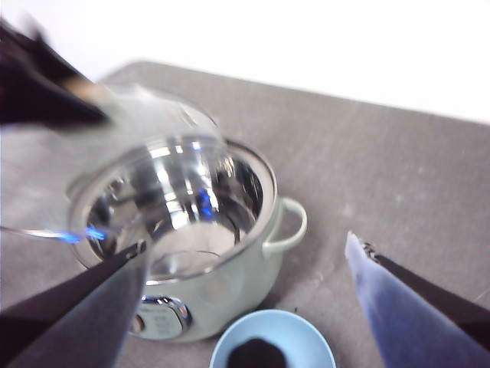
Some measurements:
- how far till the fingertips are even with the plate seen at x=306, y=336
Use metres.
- 0.165 metres
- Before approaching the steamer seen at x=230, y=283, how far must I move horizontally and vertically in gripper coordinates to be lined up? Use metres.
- Left 0.020 metres, then down 0.146 metres
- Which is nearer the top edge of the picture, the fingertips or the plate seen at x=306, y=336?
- The fingertips
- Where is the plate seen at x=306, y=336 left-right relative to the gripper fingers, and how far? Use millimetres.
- Right 59 millimetres
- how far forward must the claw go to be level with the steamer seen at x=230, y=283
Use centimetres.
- 17.1 centimetres
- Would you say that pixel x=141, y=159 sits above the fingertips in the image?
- Yes
